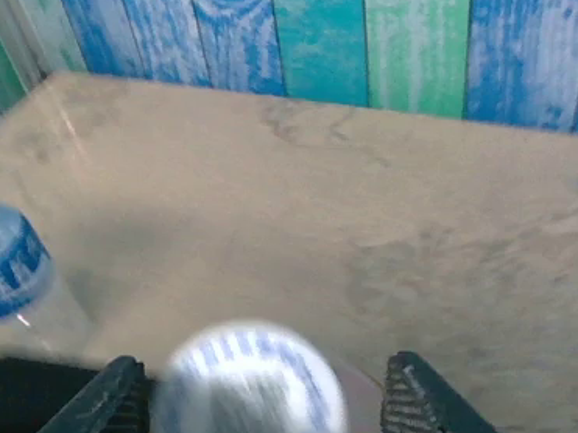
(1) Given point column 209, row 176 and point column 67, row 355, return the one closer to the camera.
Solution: point column 67, row 355
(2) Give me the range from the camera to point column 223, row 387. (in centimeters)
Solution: 9.1
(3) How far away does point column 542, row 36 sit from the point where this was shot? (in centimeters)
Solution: 50.6
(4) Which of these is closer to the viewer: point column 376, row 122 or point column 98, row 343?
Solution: point column 98, row 343
